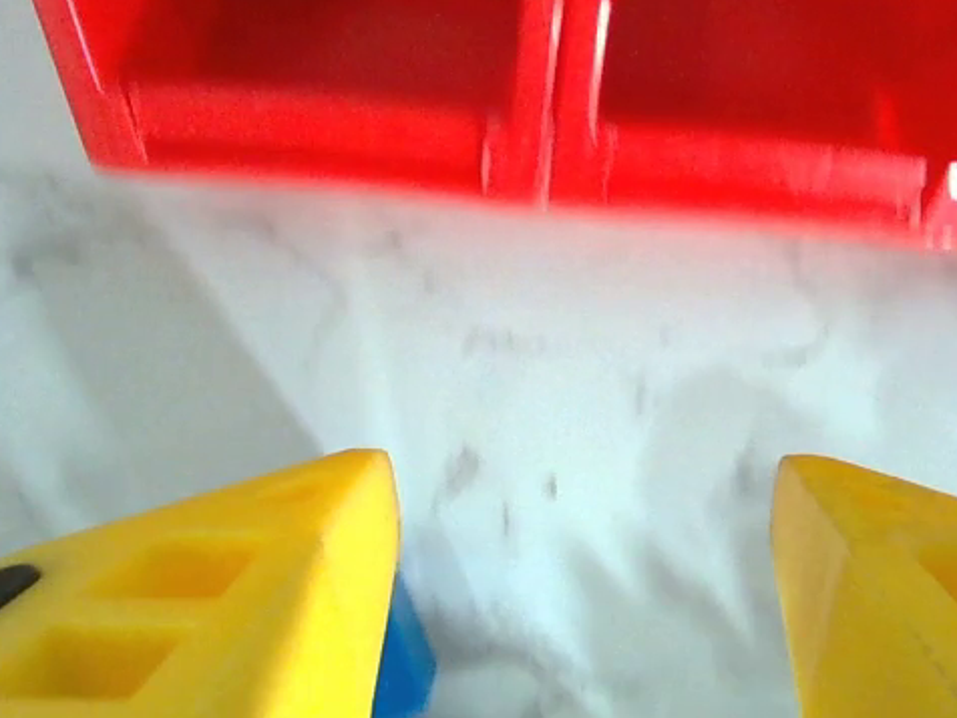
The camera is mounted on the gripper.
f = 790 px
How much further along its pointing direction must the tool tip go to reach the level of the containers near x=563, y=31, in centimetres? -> 11
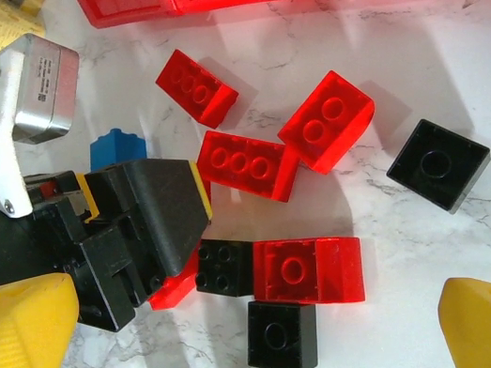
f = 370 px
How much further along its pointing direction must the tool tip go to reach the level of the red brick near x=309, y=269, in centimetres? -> 8
